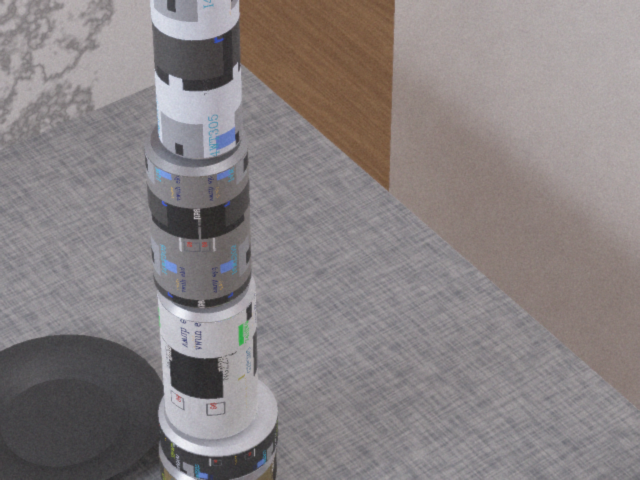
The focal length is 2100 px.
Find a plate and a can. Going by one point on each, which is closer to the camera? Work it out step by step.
Plate: at (75, 408), depth ≈ 158.5 cm
Can: at (210, 366), depth ≈ 141.9 cm
Comparison: 141.9 < 158.5
Closer to the camera: can
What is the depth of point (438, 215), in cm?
215.1
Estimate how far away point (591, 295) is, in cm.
197.2
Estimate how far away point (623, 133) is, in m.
1.827
